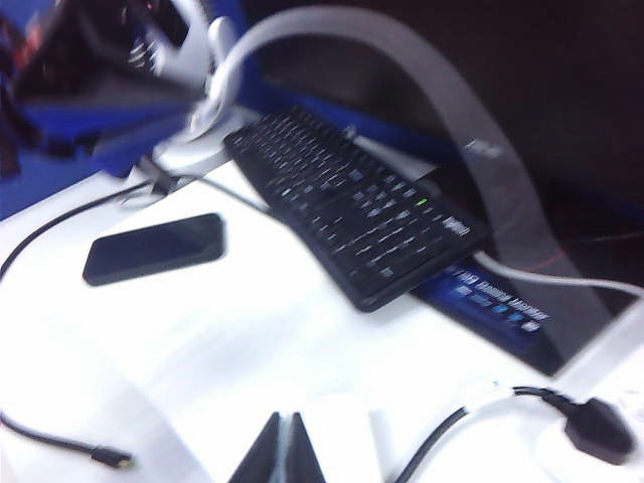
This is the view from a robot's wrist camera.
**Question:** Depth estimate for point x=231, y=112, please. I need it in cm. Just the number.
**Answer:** 83.5

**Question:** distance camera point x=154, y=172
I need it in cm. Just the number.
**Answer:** 30.0

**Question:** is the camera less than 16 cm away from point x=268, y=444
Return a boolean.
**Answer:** true

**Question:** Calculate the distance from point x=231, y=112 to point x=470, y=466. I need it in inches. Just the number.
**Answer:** 27.5

